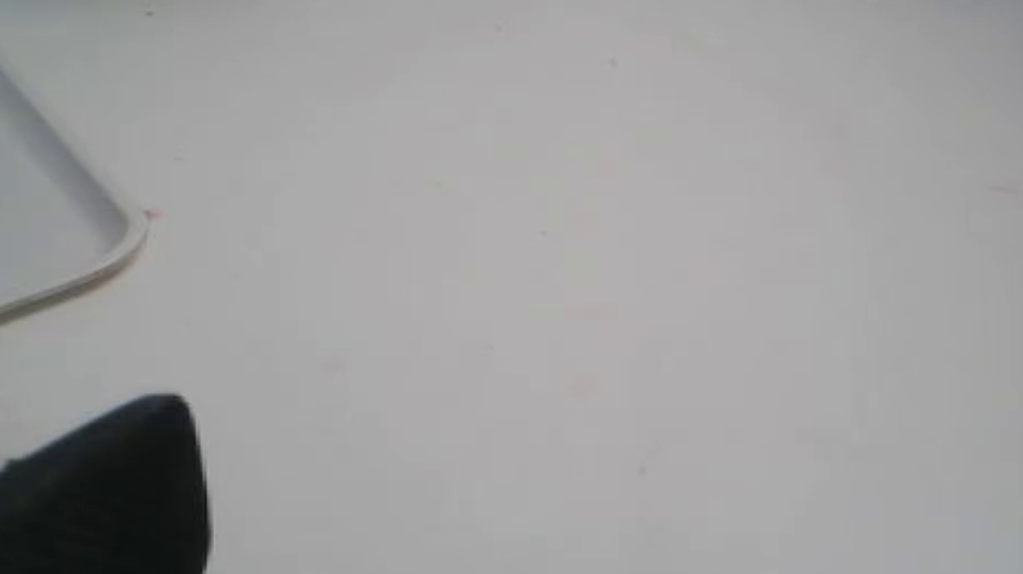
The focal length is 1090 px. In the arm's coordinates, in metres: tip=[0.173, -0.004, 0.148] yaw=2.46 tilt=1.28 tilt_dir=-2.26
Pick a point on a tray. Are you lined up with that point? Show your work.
Tray: pixel (25, 223)
Spot straight below the gripper: below the picture
Error right in the picture ~ -0.239 m
Error up in the picture ~ 0.284 m
Picture right, in the arm's axes = (cos(yaw), sin(yaw)) = (cos(2.46), sin(2.46)) = (-0.777, 0.630)
Picture up, in the arm's axes = (-sin(yaw), cos(yaw)) = (-0.630, -0.777)
Move = error right * picture right + error up * picture up = -0.239 * (-0.777, 0.630) + 0.284 * (-0.630, -0.777) = (0.007, -0.371) m
Target = tip + move = (0.173, -0.004) + (0.007, -0.371) = (0.180, -0.375) m
Length of the move = sqrt(0.007**2 + (-0.371)**2) = 0.371 m
Lined up (within 0.02 m)? 0.371 >= 0.02, so no
